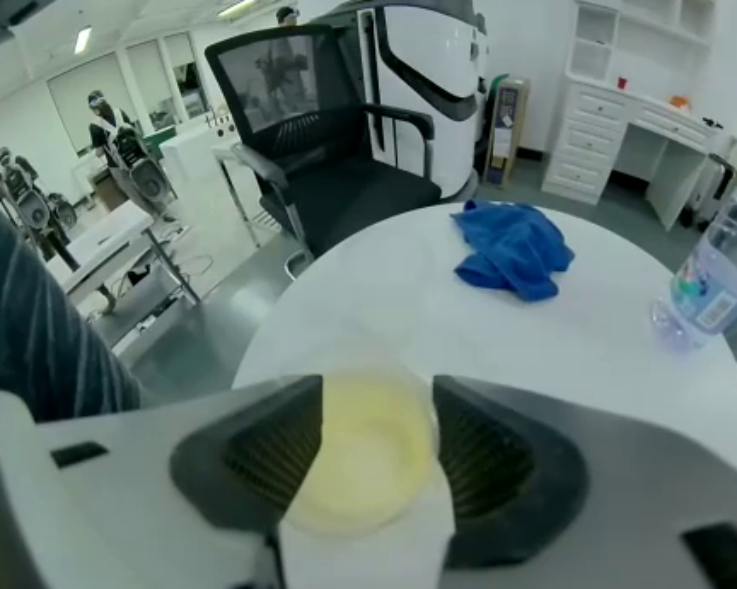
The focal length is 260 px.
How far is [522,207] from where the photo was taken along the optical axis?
259mm

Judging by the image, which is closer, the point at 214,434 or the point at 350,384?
the point at 214,434

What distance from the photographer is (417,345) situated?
0.21 metres

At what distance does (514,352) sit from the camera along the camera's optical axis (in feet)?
0.63

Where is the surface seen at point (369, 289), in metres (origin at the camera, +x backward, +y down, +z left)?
(-0.253, -0.005, -0.001)

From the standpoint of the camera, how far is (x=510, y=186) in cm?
147.1

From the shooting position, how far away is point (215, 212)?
7.032 ft

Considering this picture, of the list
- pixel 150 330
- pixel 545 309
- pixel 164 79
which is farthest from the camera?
pixel 164 79

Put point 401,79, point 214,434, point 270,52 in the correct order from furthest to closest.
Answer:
point 401,79 → point 270,52 → point 214,434

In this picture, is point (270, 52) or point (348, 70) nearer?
point (270, 52)

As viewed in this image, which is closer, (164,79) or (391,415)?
(391,415)

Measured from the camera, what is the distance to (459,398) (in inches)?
3.63

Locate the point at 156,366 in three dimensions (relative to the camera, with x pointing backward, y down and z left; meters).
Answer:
(-1.004, 0.368, 0.977)

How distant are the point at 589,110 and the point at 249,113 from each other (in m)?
1.69

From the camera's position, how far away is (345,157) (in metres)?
0.95

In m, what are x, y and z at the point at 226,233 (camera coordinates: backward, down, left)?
(-1.897, -0.471, 1.170)

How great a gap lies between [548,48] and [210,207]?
3200mm

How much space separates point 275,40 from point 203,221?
1.94 meters

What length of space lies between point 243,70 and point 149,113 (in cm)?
610.3

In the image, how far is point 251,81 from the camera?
59.5 cm

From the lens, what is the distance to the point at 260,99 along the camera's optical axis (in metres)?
0.63

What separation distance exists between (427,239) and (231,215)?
2279 mm

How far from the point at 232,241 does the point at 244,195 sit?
0.56m
